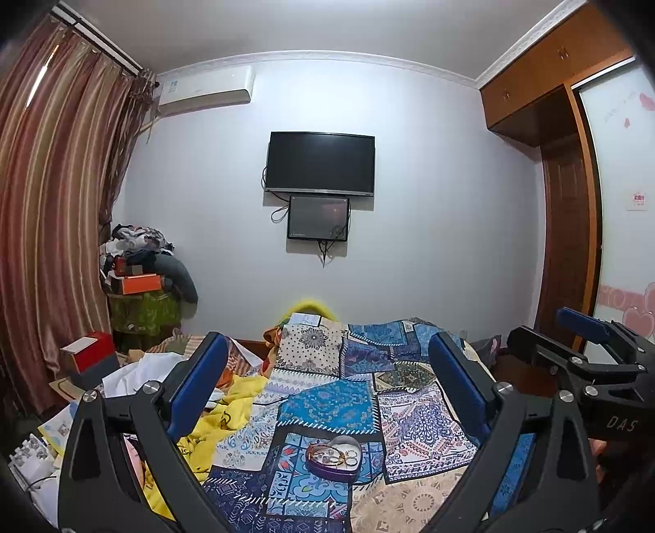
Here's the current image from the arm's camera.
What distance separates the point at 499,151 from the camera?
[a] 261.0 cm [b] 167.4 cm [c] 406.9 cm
[b] 167.4 cm
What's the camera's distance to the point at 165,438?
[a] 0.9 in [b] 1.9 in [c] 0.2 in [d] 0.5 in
[b] 1.9 in
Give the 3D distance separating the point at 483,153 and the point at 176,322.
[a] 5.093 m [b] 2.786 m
[b] 2.786 m
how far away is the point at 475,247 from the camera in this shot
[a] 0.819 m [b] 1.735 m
[b] 1.735 m
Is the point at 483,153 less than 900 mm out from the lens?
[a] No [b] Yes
[a] No
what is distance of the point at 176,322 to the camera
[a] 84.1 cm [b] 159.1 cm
[b] 159.1 cm
